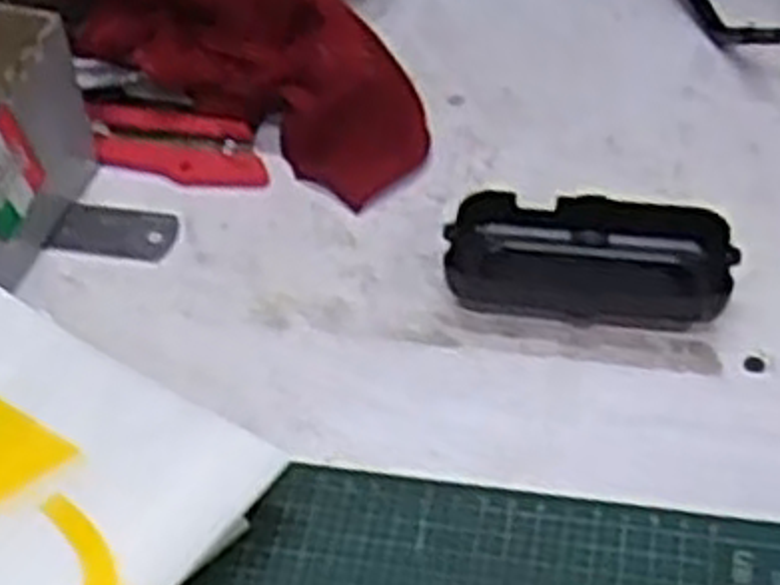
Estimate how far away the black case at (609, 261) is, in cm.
52.8
